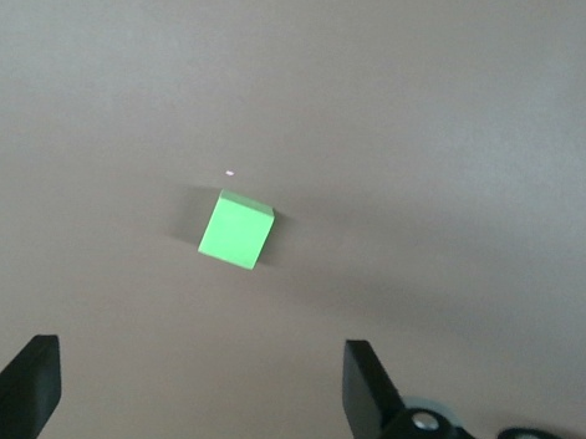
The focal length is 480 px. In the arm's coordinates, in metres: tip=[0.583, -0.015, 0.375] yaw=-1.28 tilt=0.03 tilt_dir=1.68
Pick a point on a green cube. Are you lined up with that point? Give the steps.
Green cube: at (241, 220)
Spot straight below the gripper: (233, 216)
Gap right in the picture: about 0.009 m
Gap up in the picture: about -0.005 m
Picture right, in the arm's axes = (cos(yaw), sin(yaw)) = (cos(-1.28), sin(-1.28)) = (0.287, -0.958)
Picture up, in the arm's axes = (-sin(yaw), cos(yaw)) = (0.958, 0.287)
Move = gap right * picture right + gap up * picture up = 0.009 * (0.287, -0.958) + (-0.005) * (0.958, 0.287) = (-0.002, -0.010) m
Goal = tip + move = (0.583, -0.015) + (-0.002, -0.010) = (0.581, -0.025) m
Length of the move = sqrt((-0.002)^2 + (-0.010)^2) = 0.010 m
Lined up (within 0.02 m)? 0.010 < 0.02, so yes
